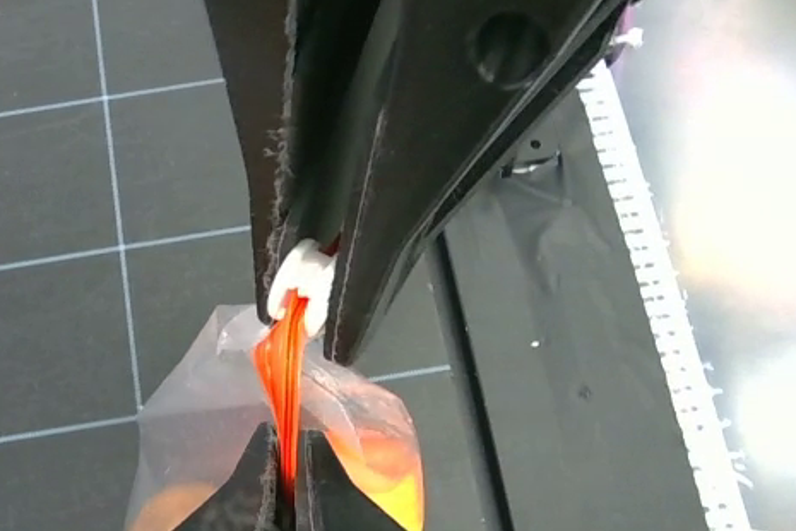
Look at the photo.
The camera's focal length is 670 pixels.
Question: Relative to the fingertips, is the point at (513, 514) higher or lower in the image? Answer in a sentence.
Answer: In the image, the point at (513, 514) appears lower than the fingertips.

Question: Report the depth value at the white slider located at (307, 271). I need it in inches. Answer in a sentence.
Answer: The distance between the lens and the white slider located at (307, 271) is 4.6 inches.

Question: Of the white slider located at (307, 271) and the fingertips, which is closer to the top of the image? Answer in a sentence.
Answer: The white slider located at (307, 271) is closer to the top edge than the fingertips.

